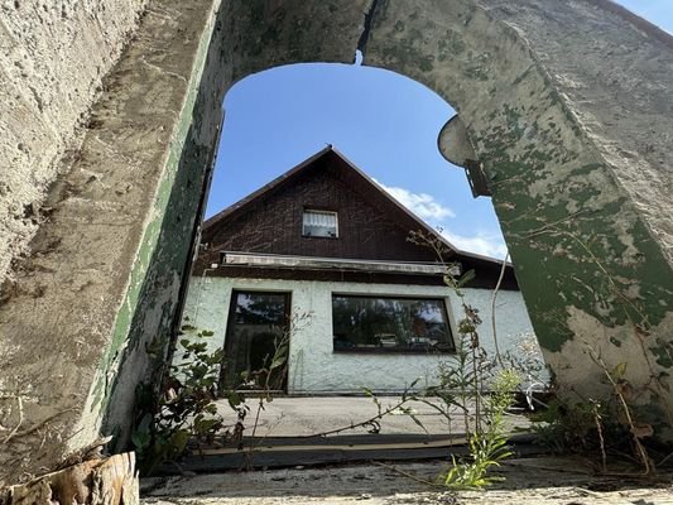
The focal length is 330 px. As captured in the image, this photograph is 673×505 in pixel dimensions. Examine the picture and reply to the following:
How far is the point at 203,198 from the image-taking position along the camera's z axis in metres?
1.81

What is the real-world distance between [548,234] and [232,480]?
1.55 meters

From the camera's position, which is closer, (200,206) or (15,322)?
(15,322)

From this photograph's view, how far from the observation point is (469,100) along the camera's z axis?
1982 millimetres

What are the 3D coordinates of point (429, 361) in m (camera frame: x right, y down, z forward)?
(1.83, 2.19, 6.73)

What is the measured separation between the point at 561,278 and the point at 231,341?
614 centimetres

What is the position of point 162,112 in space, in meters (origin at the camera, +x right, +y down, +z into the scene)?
(-0.58, -0.46, 1.06)

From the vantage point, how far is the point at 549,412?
4.38ft

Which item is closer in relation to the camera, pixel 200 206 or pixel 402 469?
pixel 402 469

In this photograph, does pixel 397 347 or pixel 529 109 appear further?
pixel 397 347

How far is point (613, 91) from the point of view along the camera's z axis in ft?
5.16

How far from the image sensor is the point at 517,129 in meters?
1.72

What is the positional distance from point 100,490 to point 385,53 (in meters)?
2.44

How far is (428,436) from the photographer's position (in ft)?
5.38

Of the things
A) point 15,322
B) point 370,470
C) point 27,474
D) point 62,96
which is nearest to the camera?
point 27,474

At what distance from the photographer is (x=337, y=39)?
6.90ft

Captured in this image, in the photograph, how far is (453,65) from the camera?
6.59 ft

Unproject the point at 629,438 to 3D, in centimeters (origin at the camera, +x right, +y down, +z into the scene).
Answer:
(99, 64, 119)

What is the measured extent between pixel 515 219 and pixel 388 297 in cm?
598

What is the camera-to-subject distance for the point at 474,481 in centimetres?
84

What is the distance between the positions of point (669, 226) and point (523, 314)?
7.38 m

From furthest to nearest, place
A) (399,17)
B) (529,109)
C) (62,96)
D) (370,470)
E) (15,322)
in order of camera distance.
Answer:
1. (399,17)
2. (529,109)
3. (370,470)
4. (62,96)
5. (15,322)

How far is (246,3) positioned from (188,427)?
204 centimetres
